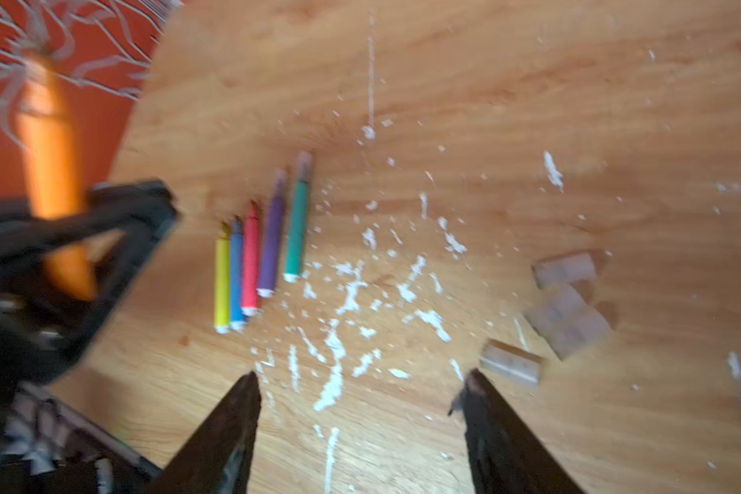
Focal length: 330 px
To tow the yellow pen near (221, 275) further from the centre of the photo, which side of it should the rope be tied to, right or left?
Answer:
left
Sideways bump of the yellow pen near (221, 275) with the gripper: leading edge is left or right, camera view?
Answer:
left
